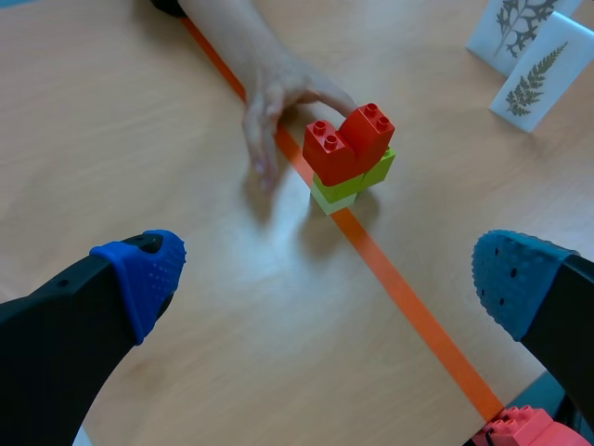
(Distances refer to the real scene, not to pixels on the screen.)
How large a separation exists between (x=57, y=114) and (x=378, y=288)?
0.384 metres

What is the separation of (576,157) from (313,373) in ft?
1.267

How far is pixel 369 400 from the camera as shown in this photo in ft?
0.904

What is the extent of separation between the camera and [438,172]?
38.8cm

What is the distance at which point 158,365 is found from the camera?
0.278m

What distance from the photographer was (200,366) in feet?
0.916

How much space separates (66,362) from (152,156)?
1.104 feet

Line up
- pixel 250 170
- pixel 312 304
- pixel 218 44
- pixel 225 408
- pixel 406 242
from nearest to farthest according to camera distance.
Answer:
pixel 225 408 → pixel 312 304 → pixel 406 242 → pixel 250 170 → pixel 218 44

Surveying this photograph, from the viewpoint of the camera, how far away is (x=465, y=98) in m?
0.449

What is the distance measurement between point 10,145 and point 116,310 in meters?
0.395

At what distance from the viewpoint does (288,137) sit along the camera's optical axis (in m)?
0.398

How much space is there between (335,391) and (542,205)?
287 mm

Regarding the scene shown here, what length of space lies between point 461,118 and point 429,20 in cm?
19.7

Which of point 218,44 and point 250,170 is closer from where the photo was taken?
point 250,170

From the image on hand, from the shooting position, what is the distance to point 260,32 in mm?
383

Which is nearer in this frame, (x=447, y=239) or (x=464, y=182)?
(x=447, y=239)

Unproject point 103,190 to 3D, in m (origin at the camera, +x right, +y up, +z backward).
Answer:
(-0.190, 0.039, -0.350)

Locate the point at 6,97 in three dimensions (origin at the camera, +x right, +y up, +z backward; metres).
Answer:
(-0.326, 0.148, -0.400)

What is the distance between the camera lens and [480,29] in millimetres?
471

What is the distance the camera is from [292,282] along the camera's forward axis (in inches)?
12.47

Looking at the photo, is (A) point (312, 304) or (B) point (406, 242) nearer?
(A) point (312, 304)

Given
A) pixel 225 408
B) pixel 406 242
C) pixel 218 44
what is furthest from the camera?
pixel 218 44

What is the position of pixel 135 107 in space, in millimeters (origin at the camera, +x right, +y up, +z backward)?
(-184, 138, -405)
